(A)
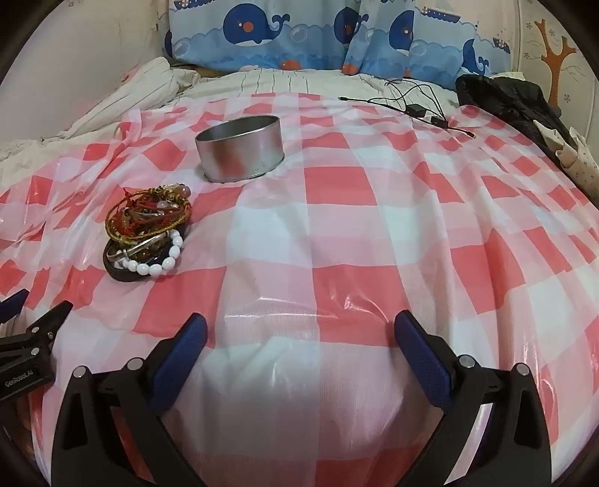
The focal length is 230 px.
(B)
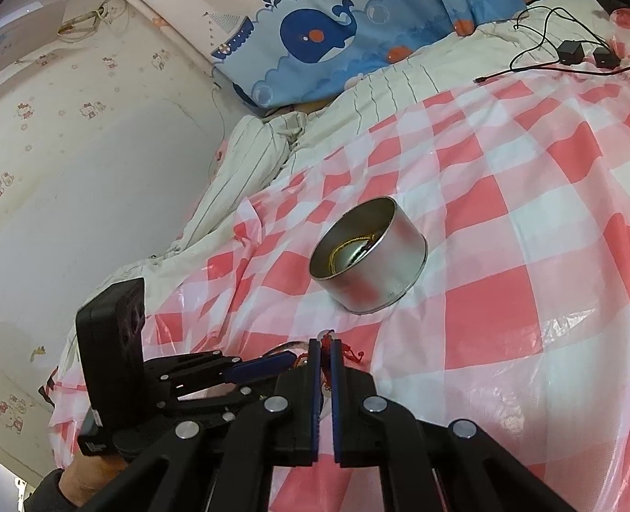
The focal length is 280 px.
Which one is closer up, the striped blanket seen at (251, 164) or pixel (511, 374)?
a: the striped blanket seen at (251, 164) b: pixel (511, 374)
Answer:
b
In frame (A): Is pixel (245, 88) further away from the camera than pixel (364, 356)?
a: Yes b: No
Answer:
a
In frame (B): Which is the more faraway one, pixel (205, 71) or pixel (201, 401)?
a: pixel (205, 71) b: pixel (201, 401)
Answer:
a
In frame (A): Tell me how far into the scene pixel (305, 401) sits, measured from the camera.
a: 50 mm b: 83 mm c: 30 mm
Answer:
b
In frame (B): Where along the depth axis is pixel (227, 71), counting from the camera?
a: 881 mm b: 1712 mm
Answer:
a
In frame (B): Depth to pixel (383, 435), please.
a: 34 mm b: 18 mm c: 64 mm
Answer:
c
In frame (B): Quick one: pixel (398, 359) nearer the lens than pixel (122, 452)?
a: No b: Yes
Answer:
a
